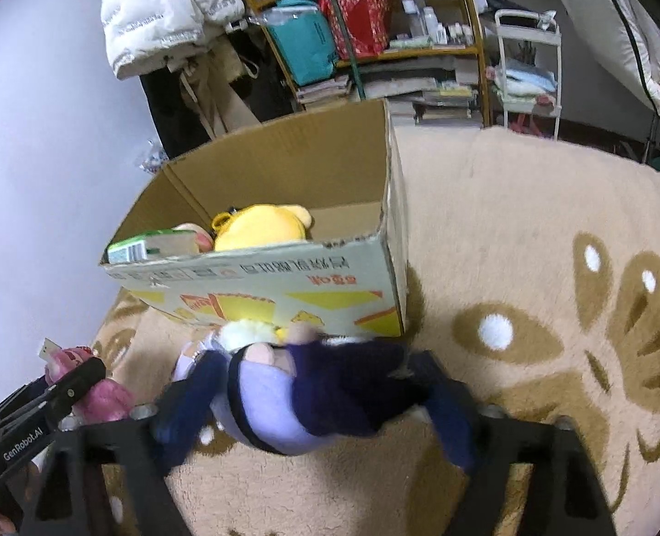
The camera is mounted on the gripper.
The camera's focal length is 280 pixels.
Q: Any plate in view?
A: no
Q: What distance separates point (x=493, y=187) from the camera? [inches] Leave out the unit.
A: 10.0
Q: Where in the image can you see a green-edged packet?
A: (x=149, y=246)
